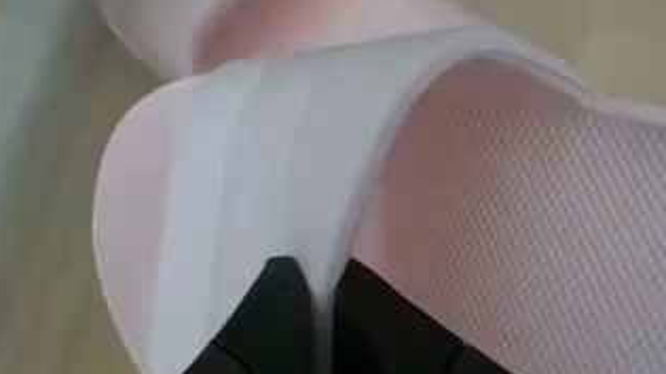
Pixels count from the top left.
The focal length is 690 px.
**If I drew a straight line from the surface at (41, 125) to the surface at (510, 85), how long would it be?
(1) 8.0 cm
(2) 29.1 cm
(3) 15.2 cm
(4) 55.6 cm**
(2) 29.1 cm

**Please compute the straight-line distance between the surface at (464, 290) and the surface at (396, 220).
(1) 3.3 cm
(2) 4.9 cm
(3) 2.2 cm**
(3) 2.2 cm

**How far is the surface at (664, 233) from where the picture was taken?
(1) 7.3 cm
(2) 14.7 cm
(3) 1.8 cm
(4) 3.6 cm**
(2) 14.7 cm

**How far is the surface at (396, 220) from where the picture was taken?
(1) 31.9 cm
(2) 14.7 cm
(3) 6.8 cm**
(2) 14.7 cm

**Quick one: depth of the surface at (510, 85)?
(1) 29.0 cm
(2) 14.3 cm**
(2) 14.3 cm

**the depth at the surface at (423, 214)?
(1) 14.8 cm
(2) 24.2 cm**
(1) 14.8 cm

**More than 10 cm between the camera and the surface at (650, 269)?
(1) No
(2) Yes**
(2) Yes

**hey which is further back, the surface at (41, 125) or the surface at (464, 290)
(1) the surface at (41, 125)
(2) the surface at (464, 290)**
(1) the surface at (41, 125)

